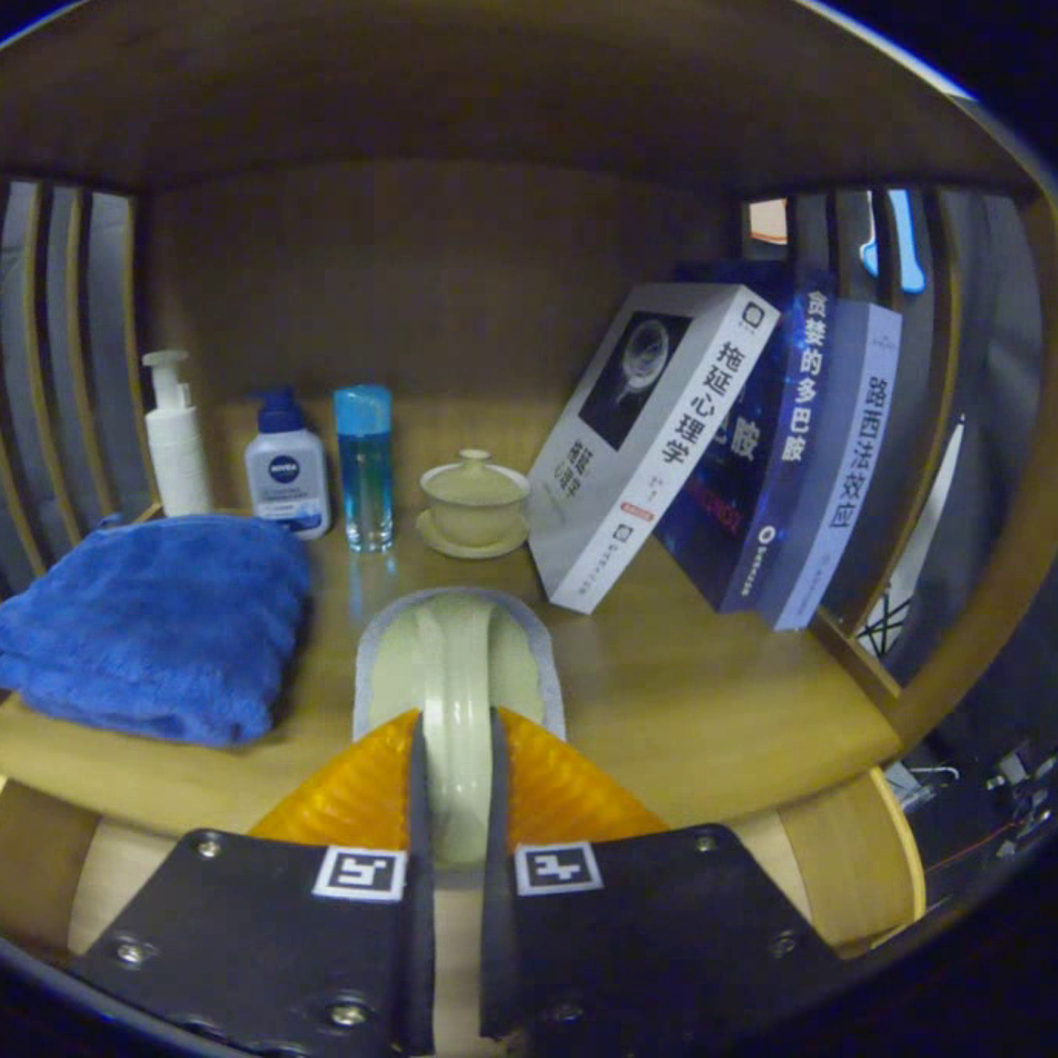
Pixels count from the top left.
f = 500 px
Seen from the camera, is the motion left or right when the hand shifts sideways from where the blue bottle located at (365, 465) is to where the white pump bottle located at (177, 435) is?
left

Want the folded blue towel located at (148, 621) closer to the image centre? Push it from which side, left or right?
left

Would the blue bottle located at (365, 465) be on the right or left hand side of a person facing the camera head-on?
right

